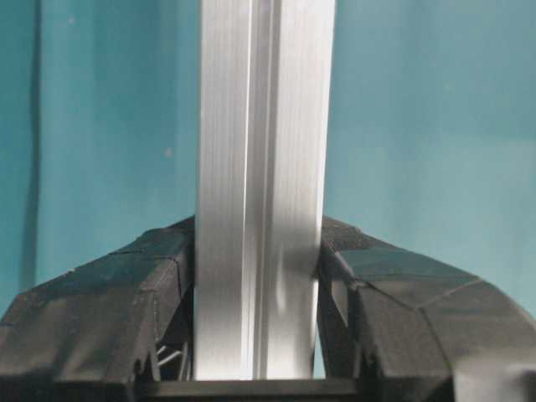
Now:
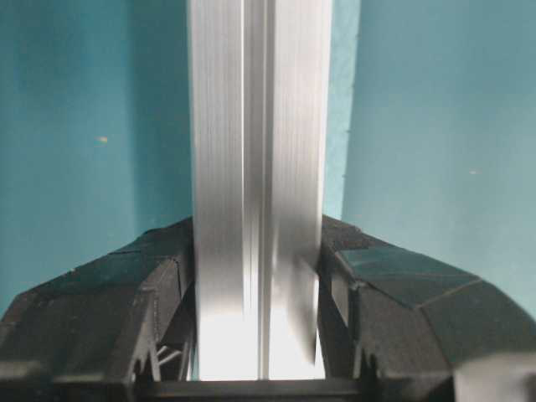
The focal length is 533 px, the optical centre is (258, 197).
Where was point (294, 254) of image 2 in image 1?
moved
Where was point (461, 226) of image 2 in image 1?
[399, 215]
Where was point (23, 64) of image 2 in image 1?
[124, 104]
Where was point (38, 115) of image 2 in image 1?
[130, 135]
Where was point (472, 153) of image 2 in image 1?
[404, 167]
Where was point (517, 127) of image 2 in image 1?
[431, 150]
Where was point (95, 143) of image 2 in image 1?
[164, 154]
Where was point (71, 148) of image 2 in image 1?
[149, 157]
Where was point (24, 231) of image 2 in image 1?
[115, 210]
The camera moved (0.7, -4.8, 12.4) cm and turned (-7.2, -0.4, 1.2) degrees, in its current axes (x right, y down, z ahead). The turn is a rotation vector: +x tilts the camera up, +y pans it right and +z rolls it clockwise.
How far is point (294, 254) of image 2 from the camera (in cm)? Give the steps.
In image 1: it moved, so can't triangulate
Estimated depth: about 12.2 cm
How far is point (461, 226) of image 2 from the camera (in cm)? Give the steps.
In image 1: (399, 215)
Lens distortion: small
Without the rotation = (399, 215) rotated by (7.2, 0.4, -1.2) degrees = (403, 145)
Disparity in y = 145 - 226 = -81 px
Pixels from centre = 145 - 197 = -52 px
Depth = (focal length * move down - pixels from centre * move ahead) / disparity = (533 * (-4.8) - (-52) * 12.4) / (-81) = (-2558.4 - (-644.8)) / (-81) = -1913.6 / (-81) = 23.6 cm
